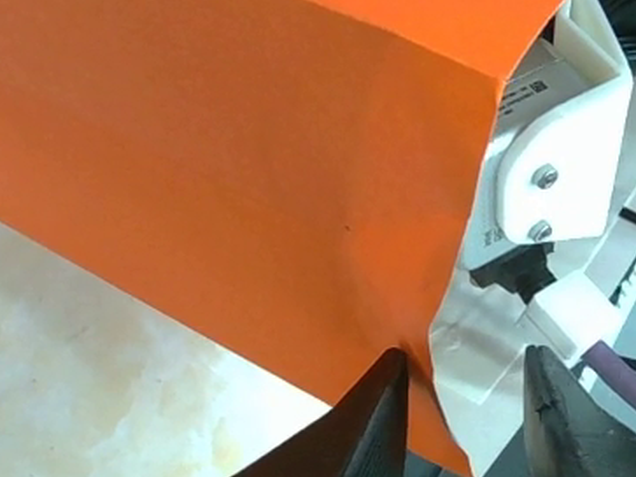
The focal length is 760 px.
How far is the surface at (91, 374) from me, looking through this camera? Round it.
Roughly 32 centimetres
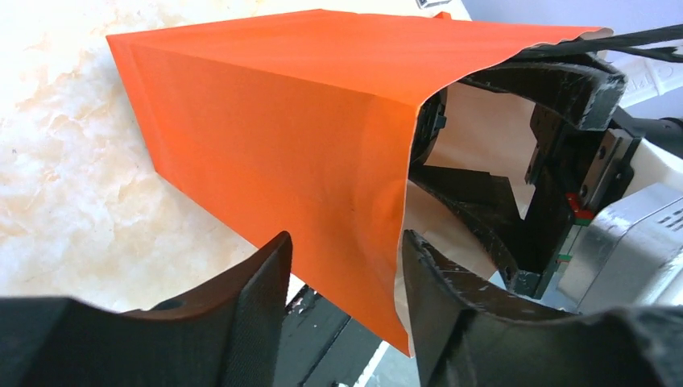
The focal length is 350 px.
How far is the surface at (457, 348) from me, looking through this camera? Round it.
Roughly 8 centimetres
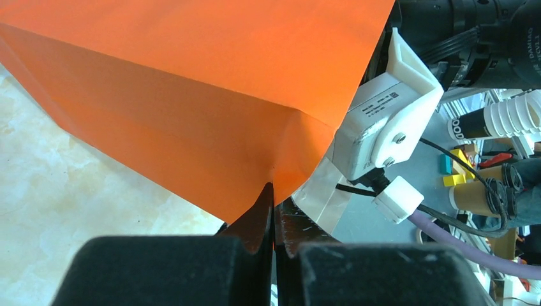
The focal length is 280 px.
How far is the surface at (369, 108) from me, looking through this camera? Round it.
Roughly 12 centimetres
